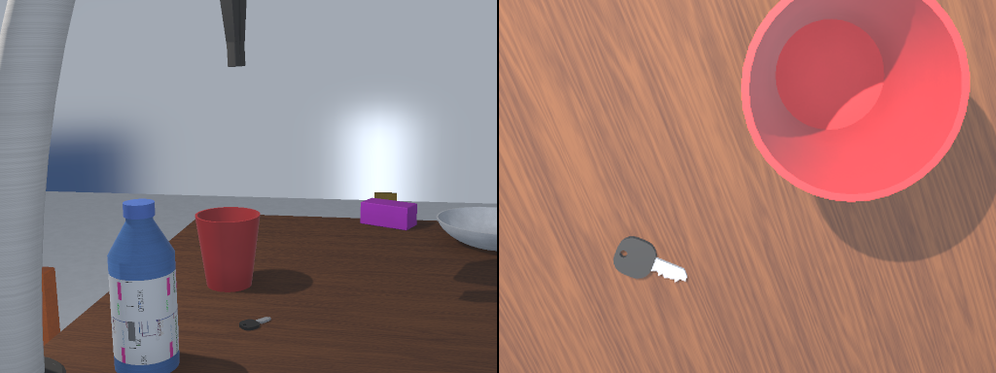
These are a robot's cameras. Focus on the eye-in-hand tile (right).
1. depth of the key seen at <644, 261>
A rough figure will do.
39 centimetres
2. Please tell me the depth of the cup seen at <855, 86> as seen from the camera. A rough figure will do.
37 centimetres
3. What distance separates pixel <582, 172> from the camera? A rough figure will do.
38 centimetres
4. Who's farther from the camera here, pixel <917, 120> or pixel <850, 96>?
pixel <850, 96>
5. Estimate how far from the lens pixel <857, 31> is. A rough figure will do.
36 centimetres
